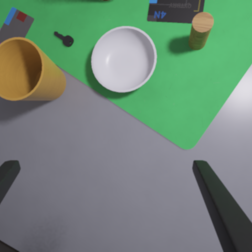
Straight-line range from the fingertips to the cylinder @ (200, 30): 25 cm.
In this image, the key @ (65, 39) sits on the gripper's left.
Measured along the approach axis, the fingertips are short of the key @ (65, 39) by 33 cm.
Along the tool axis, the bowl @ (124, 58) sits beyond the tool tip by 29 cm.
